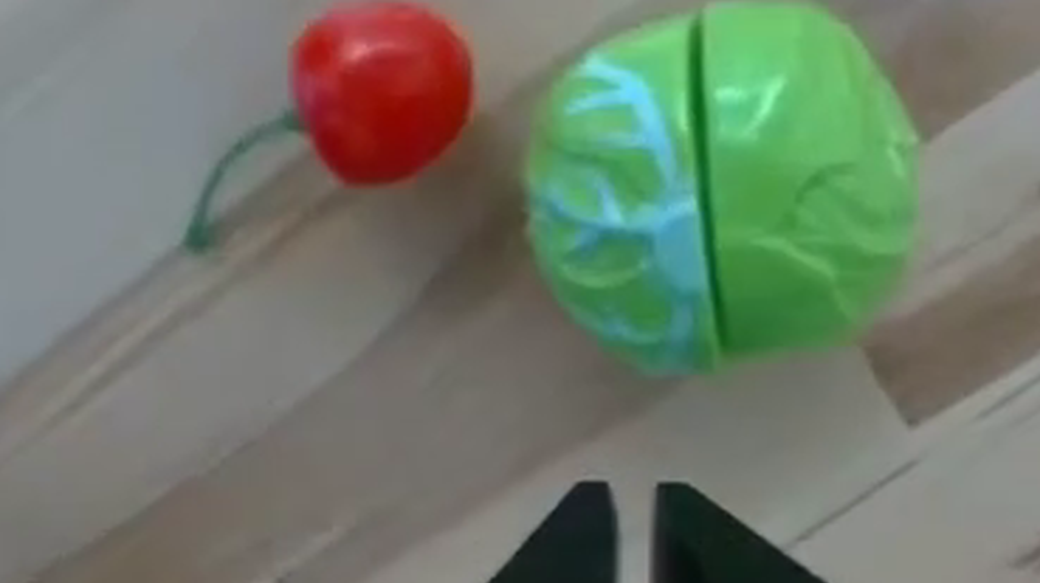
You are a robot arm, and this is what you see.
If this photo were rotated 90 degrees clockwise, would the green lime end up below or above the red cherry located at (384,88)? -> below
Sorting the green lime and the red cherry located at (384,88) by pixel row counted from the top, largest first, which ends up first in the list: the red cherry located at (384,88) or the green lime? -> the green lime
If this photo were flipped horizontally, left to right, would the red cherry located at (384,88) be on the left or right side of the green lime? -> right
